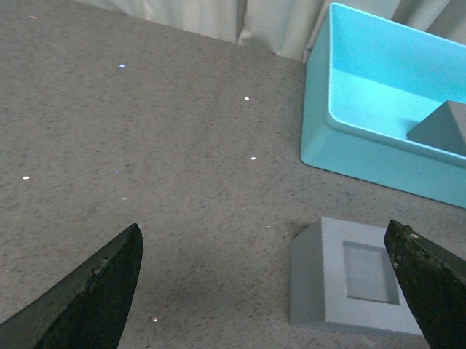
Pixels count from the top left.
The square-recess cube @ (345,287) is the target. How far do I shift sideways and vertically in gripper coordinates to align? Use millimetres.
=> You'd move 85 mm right and 133 mm down.
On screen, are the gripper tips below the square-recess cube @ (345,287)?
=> No.
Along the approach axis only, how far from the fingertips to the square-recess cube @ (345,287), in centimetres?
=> 8.5 cm or so.
